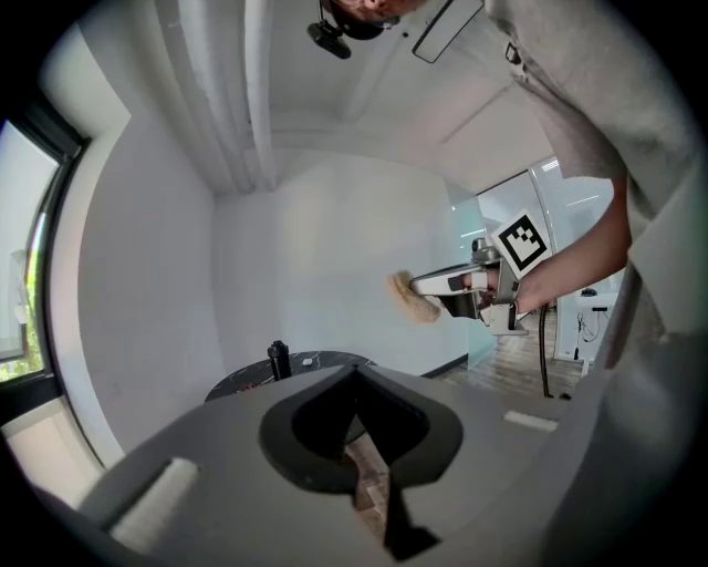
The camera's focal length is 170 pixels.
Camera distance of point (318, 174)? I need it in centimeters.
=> 130.9 cm
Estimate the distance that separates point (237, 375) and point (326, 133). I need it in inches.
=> 88.1 in
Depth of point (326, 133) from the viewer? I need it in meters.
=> 1.406 m
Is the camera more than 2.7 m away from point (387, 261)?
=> No
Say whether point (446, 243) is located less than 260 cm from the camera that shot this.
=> Yes
